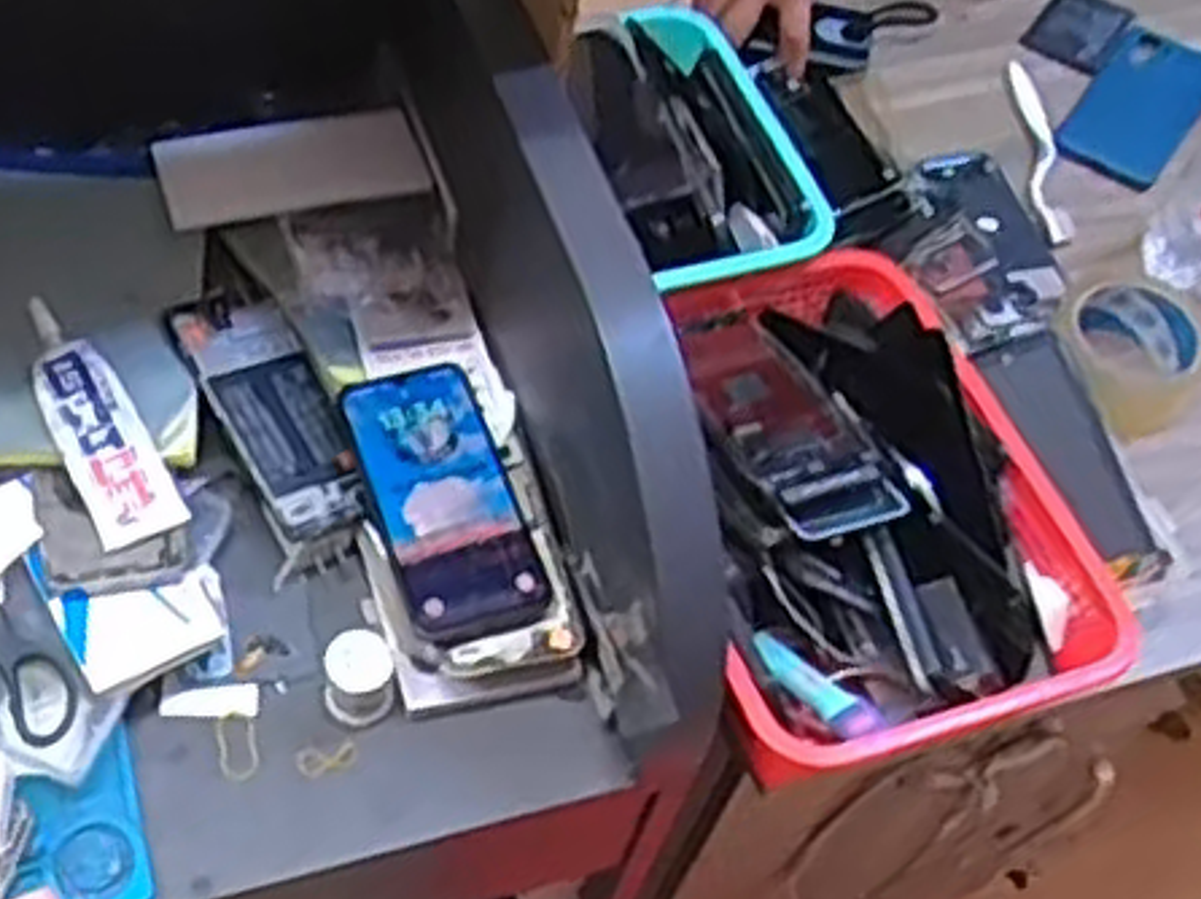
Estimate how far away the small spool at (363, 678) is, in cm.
77.6
